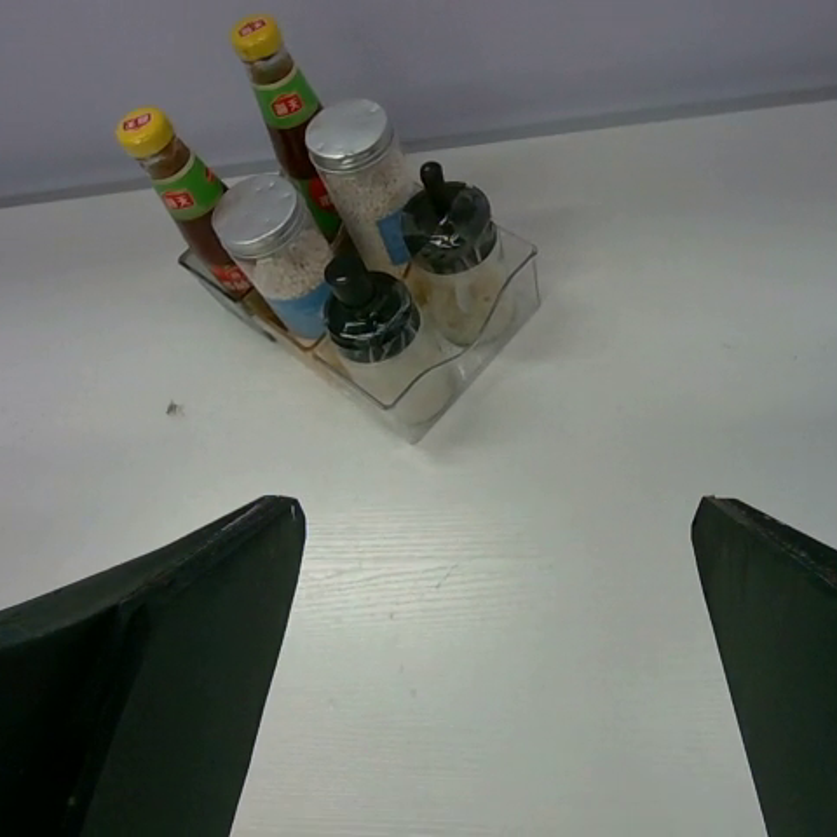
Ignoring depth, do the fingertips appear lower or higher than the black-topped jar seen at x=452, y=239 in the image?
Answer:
lower
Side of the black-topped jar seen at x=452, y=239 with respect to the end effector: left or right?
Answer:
left
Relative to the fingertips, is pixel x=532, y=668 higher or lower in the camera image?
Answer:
lower
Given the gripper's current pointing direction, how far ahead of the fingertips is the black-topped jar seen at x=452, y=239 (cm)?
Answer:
29.0cm
